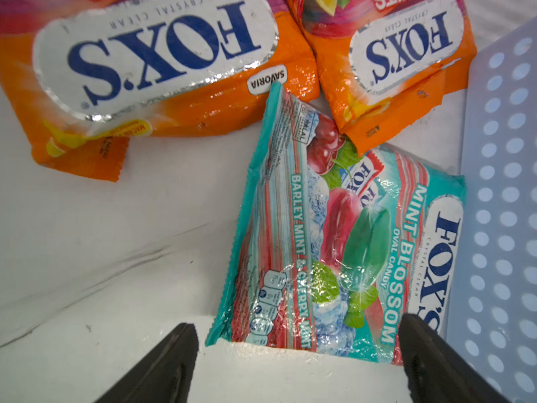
To reach the orange candy bag at column 395, row 51, which vertical direction in the picture must the teal candy bag at column 344, row 251 travel? up
what side of the teal candy bag at column 344, row 251 is the gripper on, horizontally speaking, in this image? left
Along the image's horizontal axis, which side of the jaws does the orange candy bag at column 395, row 51 fall on? right
